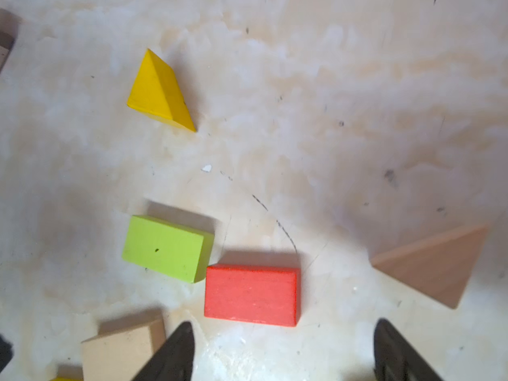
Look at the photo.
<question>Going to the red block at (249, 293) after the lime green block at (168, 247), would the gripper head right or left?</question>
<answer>Right.</answer>
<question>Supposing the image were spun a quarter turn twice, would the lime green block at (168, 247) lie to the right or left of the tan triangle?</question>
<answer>Right.</answer>
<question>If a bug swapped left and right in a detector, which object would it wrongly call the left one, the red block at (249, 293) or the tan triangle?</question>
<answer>The tan triangle.</answer>
